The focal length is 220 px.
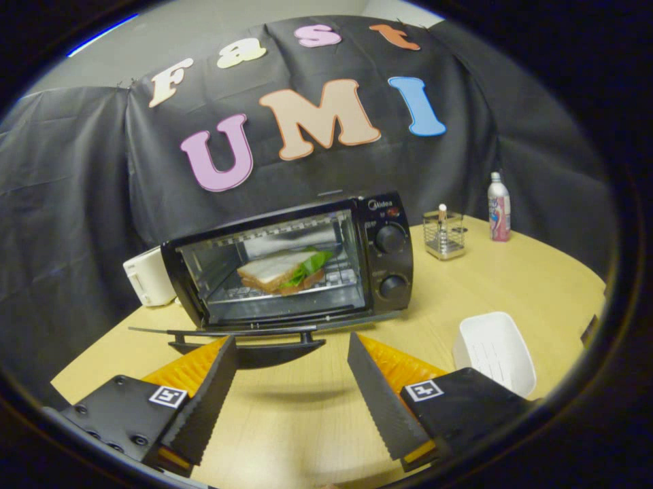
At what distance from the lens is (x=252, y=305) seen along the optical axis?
338 millimetres

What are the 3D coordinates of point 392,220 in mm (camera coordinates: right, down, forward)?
(80, -33, 260)

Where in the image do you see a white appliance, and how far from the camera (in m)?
[149, 276], 0.467 m

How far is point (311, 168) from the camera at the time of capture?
0.722 metres

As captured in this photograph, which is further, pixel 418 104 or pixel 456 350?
pixel 418 104

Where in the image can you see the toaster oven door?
[244,337]

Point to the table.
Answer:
[506,285]

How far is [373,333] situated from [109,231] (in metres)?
1.021

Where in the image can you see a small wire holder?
(443, 234)

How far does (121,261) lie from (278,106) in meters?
0.948

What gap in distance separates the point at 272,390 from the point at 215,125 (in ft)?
3.060

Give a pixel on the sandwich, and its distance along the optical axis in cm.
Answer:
[283,269], 32.4 cm

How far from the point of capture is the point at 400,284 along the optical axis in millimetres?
280

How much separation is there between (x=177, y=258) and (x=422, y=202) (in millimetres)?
773

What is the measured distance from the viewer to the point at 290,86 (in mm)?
607

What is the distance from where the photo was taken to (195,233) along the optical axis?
0.269 metres

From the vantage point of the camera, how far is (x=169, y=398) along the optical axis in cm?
4.7

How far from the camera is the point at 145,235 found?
2.510ft

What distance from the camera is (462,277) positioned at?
1.226 ft

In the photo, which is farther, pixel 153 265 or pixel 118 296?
pixel 118 296

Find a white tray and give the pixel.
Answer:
(495, 351)

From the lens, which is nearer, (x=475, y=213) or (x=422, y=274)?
(x=422, y=274)

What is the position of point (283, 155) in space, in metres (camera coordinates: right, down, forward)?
(-0.136, -0.356, 0.704)
